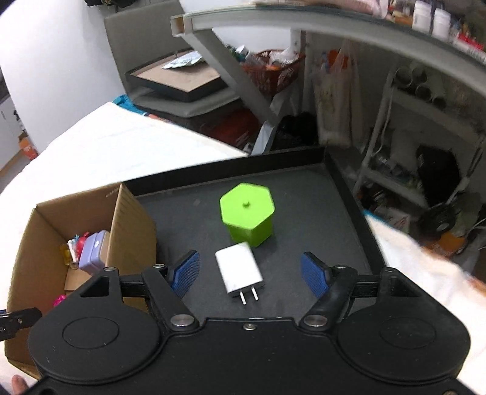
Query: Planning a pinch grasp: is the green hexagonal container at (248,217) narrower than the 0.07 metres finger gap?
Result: Yes
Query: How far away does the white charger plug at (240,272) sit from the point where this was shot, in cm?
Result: 20.2 centimetres
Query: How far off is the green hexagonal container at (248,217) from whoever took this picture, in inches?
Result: 8.2 inches
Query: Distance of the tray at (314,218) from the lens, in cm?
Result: 25.3 centimetres
